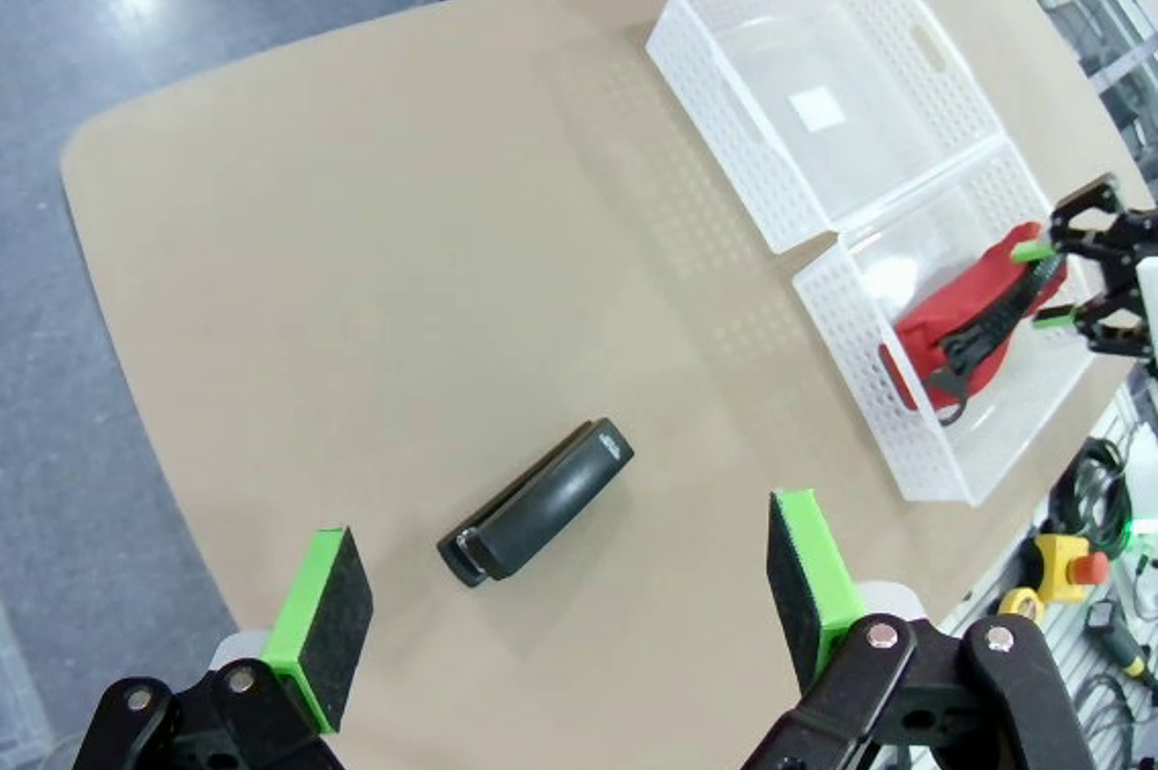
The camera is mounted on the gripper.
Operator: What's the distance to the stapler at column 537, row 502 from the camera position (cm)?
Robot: 37.8 centimetres
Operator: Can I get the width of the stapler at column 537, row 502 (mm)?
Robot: 36 millimetres
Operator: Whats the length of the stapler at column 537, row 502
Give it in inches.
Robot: 4.8 inches
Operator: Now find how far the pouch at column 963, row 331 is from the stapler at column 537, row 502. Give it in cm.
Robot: 32.4 centimetres
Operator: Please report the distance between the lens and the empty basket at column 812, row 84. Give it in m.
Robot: 0.595 metres
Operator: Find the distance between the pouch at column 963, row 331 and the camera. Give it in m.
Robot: 0.450 metres
